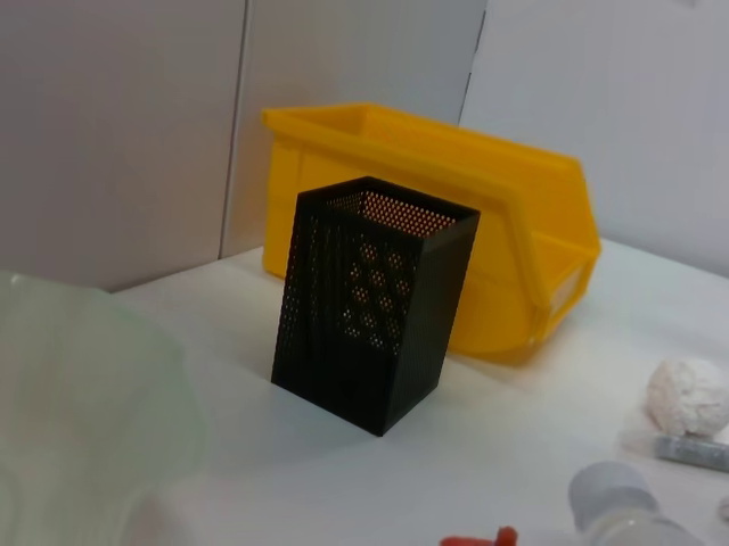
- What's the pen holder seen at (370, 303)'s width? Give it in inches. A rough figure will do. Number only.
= 4
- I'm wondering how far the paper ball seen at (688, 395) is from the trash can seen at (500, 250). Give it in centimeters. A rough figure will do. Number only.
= 13
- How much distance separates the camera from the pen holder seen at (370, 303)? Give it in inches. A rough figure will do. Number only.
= 13
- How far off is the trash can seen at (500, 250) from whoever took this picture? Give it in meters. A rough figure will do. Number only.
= 0.41
